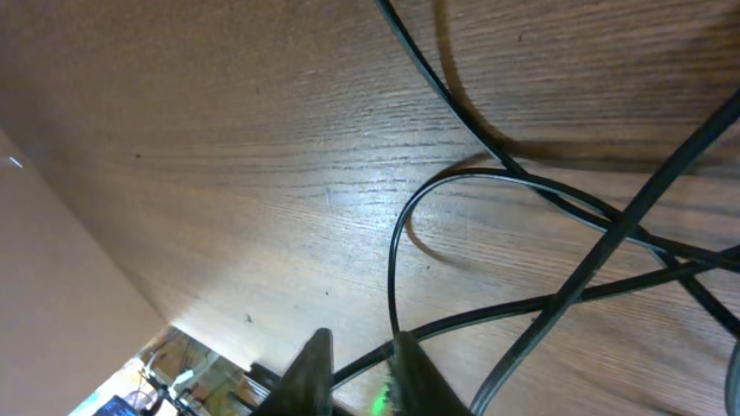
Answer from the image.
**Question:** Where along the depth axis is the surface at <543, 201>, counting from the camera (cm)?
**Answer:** Roughly 13.2 cm from the viewpoint.

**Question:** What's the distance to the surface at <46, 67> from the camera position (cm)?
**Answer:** About 31.6 cm.

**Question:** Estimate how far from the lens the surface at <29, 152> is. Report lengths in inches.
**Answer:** 21.9 in, roughly.

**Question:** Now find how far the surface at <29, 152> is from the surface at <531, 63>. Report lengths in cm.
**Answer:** Around 70.6 cm.

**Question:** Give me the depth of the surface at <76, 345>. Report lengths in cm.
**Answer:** It's roughly 67.0 cm from the lens.

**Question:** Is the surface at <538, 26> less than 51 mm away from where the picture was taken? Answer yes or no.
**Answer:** No

